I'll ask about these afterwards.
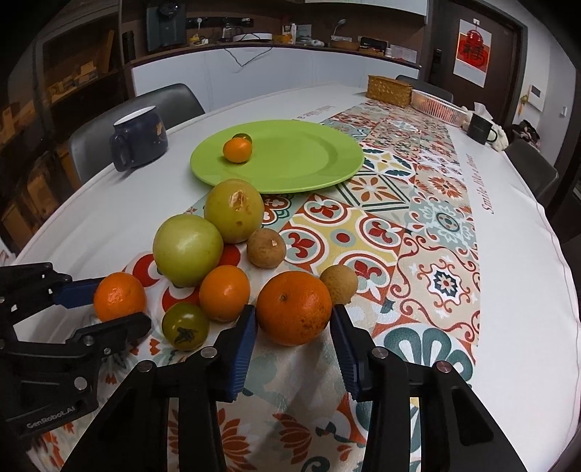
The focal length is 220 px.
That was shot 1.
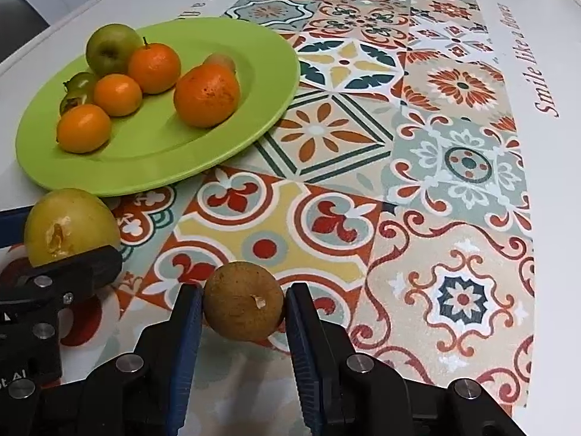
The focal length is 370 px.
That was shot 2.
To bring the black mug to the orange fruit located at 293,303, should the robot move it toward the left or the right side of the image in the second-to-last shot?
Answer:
Right.
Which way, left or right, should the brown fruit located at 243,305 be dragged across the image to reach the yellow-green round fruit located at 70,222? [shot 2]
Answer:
Left.
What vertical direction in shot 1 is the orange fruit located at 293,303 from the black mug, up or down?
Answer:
Down.
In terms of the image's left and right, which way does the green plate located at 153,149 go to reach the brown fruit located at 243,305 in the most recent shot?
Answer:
Right.
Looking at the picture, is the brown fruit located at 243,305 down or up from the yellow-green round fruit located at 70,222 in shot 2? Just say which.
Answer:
Down.
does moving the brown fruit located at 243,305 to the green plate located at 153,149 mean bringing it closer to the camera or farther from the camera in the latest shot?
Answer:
Farther.
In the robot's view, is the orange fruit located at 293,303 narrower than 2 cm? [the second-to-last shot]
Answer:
Nope.
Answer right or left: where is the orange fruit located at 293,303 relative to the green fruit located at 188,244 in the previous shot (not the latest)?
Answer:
Right.
